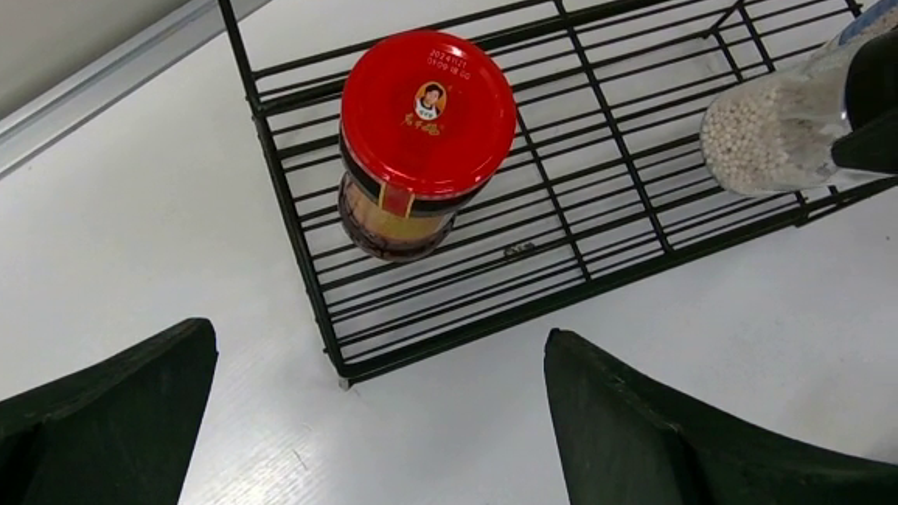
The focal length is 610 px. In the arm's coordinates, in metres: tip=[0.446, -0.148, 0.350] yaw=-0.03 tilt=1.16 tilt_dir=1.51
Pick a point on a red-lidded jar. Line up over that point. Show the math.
Red-lidded jar: pixel (426, 134)
Going straight down, the gripper lands at: (359, 408)
Gap right in the picture ≈ 0.019 m
Gap up in the picture ≈ 0.084 m
Picture right, in the arm's axes = (cos(yaw), sin(yaw)) = (cos(-0.03), sin(-0.03)) = (1.000, -0.030)
Picture up, in the arm's axes = (-sin(yaw), cos(yaw)) = (0.030, 1.000)
Move = gap right × picture right + gap up × picture up = 0.019 × (1.000, -0.030) + 0.084 × (0.030, 1.000) = (0.022, 0.083) m
Goal = tip + move = (0.446, -0.148) + (0.022, 0.083) = (0.468, -0.065) m
Distance to move = √(0.022² + 0.083²) = 0.086 m
Lined up to begin with (within 0.02 m)? 0.086 ≥ 0.02, so no
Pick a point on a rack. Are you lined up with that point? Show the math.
Rack: pixel (603, 199)
Going straight down, the gripper lands at: (359, 408)
Gap right in the picture ≈ 0.204 m
Gap up in the picture ≈ 0.177 m
Picture right, in the arm's axes = (cos(yaw), sin(yaw)) = (cos(-0.03), sin(-0.03)) = (1.000, -0.030)
Picture up, in the arm's axes = (-sin(yaw), cos(yaw)) = (0.030, 1.000)
Move = gap right × picture right + gap up × picture up = 0.204 × (1.000, -0.030) + 0.177 × (0.030, 1.000) = (0.209, 0.171) m
Goal = tip + move = (0.446, -0.148) + (0.209, 0.171) = (0.655, 0.023) m
Distance to move = √(0.209² + 0.171²) = 0.270 m
Lined up (within 0.02 m)? 0.270 ≥ 0.02, so no
